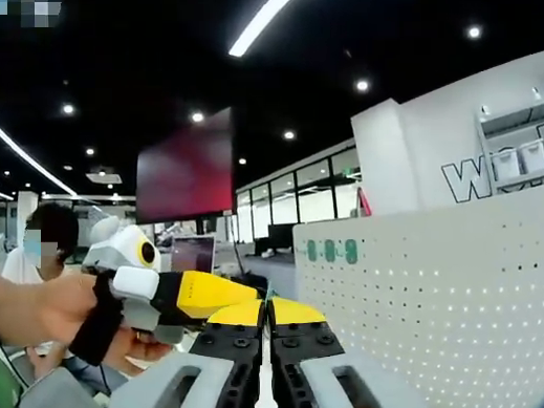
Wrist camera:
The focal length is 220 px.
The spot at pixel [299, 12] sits 60.4 in from the camera.
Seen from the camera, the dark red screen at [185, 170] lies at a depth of 29.4 in.
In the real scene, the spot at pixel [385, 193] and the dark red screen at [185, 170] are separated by 93.9 in, point to point.
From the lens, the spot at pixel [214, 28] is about 63.1 in away.
